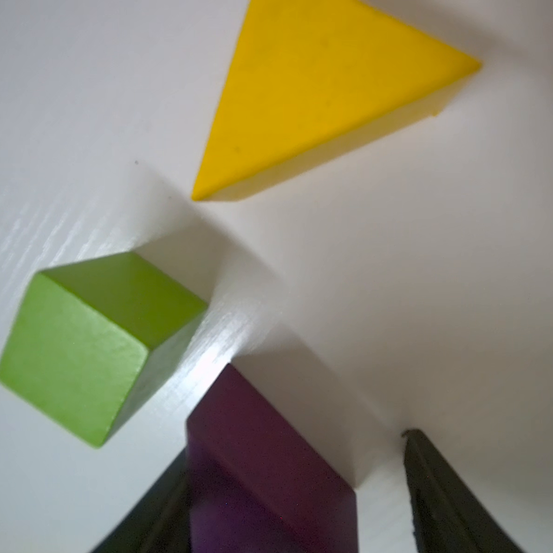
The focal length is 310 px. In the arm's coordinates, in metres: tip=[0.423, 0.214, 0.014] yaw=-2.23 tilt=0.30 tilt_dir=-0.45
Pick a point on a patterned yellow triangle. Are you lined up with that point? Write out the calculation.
Patterned yellow triangle: pixel (336, 74)
Where the gripper would land: (305, 451)
Gap right in the image: about 0.006 m
Gap up in the image: about 0.091 m
Image right, in the arm's axes = (cos(yaw), sin(yaw)) = (cos(-2.23), sin(-2.23)) = (-0.612, -0.790)
Image up, in the arm's axes = (-sin(yaw), cos(yaw)) = (0.790, -0.612)
Move = gap right * image right + gap up * image up = 0.006 * (-0.612, -0.790) + 0.091 * (0.790, -0.612) = (0.068, -0.060) m
Goal = tip + move = (0.423, 0.214) + (0.068, -0.060) = (0.491, 0.154) m
Distance to move = sqrt(0.068^2 + (-0.060)^2) = 0.091 m
Lined up (within 0.02 m)? 0.091 >= 0.02, so no
